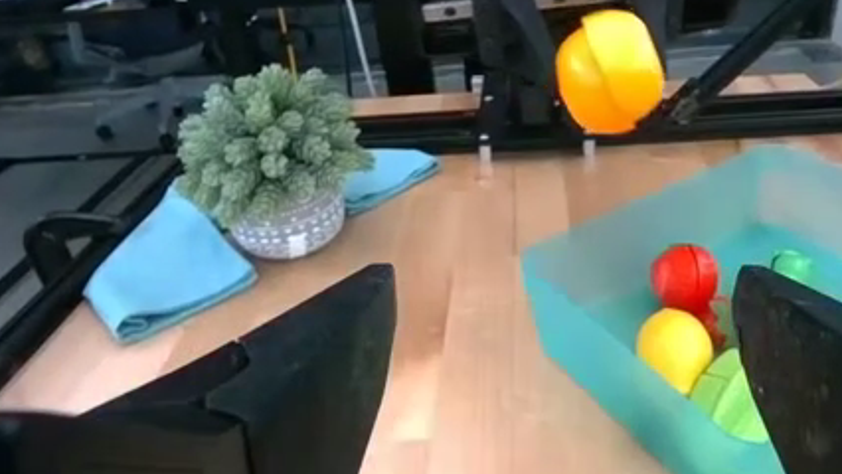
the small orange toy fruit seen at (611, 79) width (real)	49 mm
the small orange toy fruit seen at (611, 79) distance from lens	295 mm
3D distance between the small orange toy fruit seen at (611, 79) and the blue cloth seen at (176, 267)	382 mm
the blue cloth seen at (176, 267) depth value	494 mm
